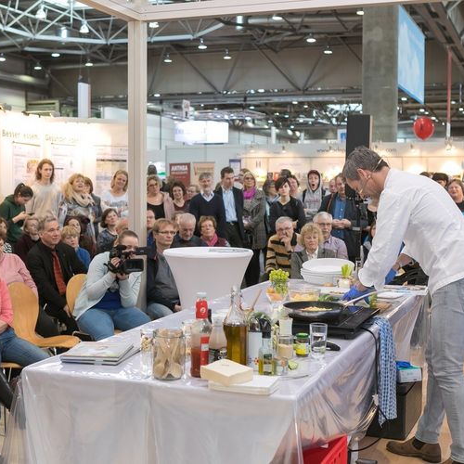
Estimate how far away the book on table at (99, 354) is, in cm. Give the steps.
Edge pixels: (63, 352), (137, 352)
Actual span ~ 25.9 cm
Span in pixels = 137 - 63 = 74 px
Focal length ~ 720 px
Depth = focal length * actual span / span in pixels = 720 * 25.9 / 74 = 252.0 cm
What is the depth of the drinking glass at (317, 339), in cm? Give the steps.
Edge pixels: (319, 322), (319, 361)
Actual span ~ 13.9 cm
Span in pixels = 361 - 322 = 39 px
Depth = focal length * actual span / span in pixels = 720 * 13.9 / 39 = 256.6 cm
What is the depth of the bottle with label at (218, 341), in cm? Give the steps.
Edge pixels: (218, 314), (218, 360)
Actual span ~ 15.1 cm
Span in pixels = 360 - 314 = 46 px
Depth = focal length * actual span / span in pixels = 720 * 15.1 / 46 = 236.3 cm
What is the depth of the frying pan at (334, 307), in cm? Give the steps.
Edge pixels: (283, 305), (375, 292)
Actual span ~ 39.1 cm
Span in pixels = sqrt((375 - 283)**2 + (305 - 292)**2) = 93 px
Depth = focal length * actual span / span in pixels = 720 * 39.1 / 93 = 302.7 cm
